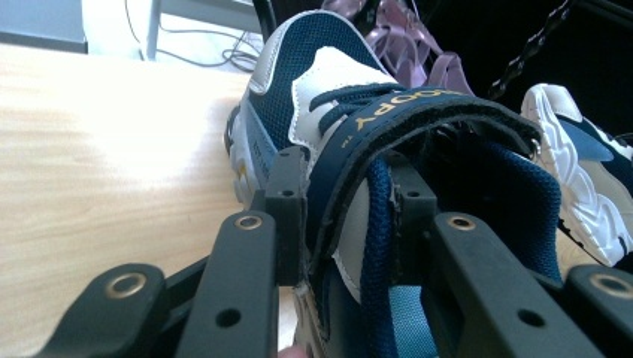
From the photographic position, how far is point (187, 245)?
0.274 m

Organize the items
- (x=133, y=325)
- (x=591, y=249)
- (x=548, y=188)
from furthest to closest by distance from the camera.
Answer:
(x=591, y=249) > (x=548, y=188) > (x=133, y=325)

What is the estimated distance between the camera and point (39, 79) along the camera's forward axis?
349 mm

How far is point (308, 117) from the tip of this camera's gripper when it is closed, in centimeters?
2.6

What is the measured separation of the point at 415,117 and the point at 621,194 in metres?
0.415

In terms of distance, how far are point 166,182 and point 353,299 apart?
0.281 m

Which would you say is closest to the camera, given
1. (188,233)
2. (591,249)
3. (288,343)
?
(288,343)

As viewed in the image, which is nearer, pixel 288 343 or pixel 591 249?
pixel 288 343

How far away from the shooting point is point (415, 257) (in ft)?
0.267

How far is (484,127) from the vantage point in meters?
0.096

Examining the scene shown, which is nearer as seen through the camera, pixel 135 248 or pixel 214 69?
pixel 135 248

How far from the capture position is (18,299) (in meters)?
0.201

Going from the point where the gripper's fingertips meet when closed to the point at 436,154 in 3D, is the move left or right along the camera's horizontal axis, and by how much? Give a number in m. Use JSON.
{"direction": "right", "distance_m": 0.036}

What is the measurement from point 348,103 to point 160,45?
6.731ft

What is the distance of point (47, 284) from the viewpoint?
0.213 m

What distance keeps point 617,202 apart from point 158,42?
6.852 feet

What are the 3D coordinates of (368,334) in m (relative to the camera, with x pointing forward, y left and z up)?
(0.078, -0.012, -0.038)

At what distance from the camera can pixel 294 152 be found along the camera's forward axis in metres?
0.108

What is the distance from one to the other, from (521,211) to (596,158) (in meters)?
0.365

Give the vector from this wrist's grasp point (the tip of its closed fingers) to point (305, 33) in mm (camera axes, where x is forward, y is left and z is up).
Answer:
(50, 10, 67)

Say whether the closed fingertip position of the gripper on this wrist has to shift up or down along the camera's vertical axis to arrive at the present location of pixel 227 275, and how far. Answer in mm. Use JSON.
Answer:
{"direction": "down", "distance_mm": 22}

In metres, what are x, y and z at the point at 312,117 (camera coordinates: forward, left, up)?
(0.121, 0.001, 0.023)

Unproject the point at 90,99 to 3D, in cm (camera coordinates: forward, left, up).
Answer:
(35.8, 25.2, 8.9)

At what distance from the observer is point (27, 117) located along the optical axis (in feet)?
1.006

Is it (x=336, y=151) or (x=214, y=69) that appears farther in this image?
(x=214, y=69)

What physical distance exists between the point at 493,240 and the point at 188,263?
0.811 ft

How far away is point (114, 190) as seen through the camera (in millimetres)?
285
